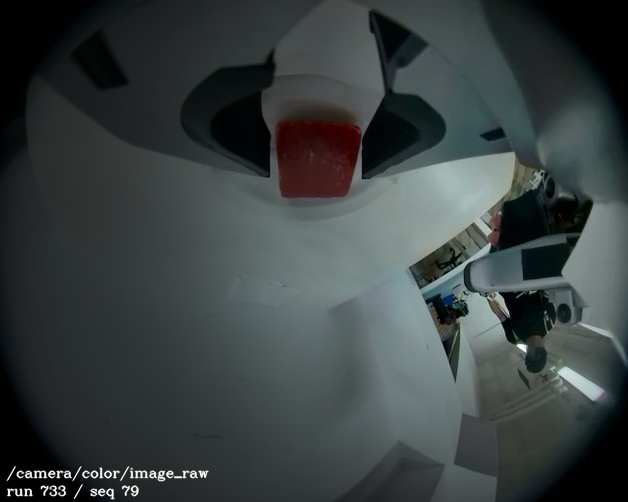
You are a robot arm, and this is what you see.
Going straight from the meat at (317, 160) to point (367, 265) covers 24.1 centimeters.
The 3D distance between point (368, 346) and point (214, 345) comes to 48.6 centimeters.
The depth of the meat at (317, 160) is 8.2 centimeters.
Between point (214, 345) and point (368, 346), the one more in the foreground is point (214, 345).
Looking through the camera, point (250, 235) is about 17.7 centimeters away.
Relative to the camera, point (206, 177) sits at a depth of 11.5 centimeters.
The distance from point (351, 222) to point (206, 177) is 17.5 centimeters.
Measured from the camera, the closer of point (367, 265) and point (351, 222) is point (351, 222).
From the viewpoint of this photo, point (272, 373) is 24.4 centimeters away.
